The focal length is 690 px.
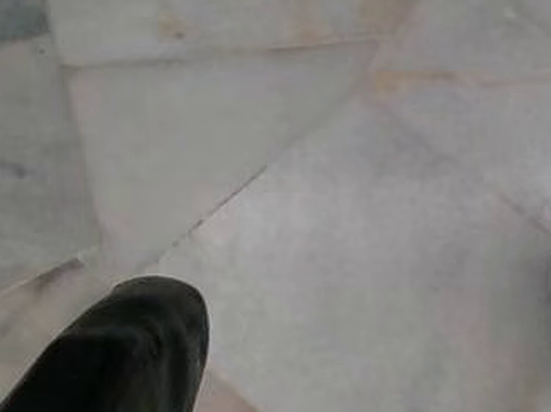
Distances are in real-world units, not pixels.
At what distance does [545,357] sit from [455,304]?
0.094 m

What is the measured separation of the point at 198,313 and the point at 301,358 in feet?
1.939

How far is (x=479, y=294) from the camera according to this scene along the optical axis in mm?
616

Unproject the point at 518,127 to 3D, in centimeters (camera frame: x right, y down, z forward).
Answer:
(22.0, -7.2, 61.0)

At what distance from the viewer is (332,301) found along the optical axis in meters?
0.663

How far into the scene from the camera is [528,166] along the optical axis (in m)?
0.606

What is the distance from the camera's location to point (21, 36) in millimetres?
784

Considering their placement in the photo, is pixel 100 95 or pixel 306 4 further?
pixel 100 95

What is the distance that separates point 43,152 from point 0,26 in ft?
0.462

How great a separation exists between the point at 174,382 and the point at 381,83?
0.593m

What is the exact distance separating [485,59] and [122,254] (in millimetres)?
412

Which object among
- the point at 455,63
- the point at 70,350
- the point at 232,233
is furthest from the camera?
the point at 232,233

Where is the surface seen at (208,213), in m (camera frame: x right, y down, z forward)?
(-0.064, 0.009, 0.708)

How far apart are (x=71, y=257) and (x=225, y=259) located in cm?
17.4

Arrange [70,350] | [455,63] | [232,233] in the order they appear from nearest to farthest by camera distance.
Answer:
[70,350]
[455,63]
[232,233]

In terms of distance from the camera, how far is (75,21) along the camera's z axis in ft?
2.494

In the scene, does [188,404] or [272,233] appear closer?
[188,404]

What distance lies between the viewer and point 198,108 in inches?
28.08

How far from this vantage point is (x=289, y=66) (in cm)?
68.1

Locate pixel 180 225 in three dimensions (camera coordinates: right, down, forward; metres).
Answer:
(-0.094, 0.021, 0.719)

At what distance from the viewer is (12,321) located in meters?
0.790

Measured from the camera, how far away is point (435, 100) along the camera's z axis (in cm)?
63.5

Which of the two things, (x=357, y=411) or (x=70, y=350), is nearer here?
(x=70, y=350)
